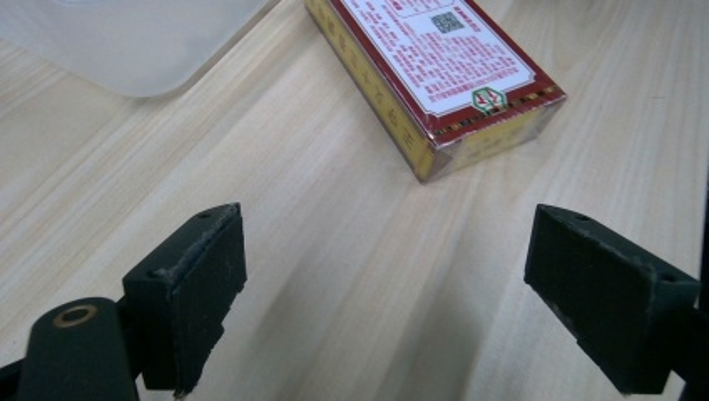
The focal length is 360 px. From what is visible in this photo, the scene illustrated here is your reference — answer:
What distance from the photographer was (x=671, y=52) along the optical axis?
0.18m

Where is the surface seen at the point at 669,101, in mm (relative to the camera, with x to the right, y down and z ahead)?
(147, -46, 168)

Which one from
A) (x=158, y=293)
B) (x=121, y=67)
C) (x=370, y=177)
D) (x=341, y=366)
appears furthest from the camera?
(x=121, y=67)

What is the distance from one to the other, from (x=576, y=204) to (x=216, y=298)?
133 millimetres

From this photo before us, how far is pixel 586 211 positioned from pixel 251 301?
0.419 ft

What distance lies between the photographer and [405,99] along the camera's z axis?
131 mm

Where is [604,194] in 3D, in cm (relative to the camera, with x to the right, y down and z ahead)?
(9.9, -0.2, 14.2)

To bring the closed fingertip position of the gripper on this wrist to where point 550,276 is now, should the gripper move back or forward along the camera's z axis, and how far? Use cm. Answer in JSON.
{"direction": "back", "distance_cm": 2.8}

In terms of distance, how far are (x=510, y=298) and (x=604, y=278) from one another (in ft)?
0.18

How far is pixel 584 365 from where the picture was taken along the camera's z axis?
0.11 m

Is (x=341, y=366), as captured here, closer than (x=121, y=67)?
Yes

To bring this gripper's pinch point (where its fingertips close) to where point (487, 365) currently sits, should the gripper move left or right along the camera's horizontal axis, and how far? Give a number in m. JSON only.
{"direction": "right", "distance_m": 0.032}

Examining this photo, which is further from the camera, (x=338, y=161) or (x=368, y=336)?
(x=338, y=161)

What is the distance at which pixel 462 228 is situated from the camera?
0.13 metres

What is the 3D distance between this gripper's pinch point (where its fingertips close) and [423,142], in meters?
0.03

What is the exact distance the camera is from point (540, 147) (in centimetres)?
15.2

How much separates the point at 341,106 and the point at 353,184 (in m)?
0.04

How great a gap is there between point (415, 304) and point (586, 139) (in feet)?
0.35

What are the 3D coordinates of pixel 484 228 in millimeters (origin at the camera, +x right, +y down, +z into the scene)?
(48, 10, 134)

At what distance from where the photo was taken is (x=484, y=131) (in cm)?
12.7

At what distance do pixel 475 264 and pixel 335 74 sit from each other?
0.342 ft

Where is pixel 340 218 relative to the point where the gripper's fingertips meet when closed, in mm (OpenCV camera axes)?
(-15, -1, 20)

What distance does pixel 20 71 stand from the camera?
0.529 feet

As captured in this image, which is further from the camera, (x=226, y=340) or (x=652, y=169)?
(x=652, y=169)

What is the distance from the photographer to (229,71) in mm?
166

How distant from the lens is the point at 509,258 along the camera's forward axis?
0.422 ft

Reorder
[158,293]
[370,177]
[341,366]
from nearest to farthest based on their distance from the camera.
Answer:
[158,293] < [341,366] < [370,177]
